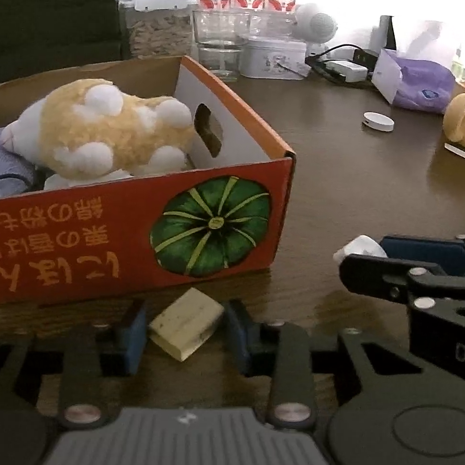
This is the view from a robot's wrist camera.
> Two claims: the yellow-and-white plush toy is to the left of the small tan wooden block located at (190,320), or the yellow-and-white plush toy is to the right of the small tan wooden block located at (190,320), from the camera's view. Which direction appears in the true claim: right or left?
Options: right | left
left
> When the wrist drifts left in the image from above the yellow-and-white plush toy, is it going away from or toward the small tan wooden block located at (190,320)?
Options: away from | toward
away from
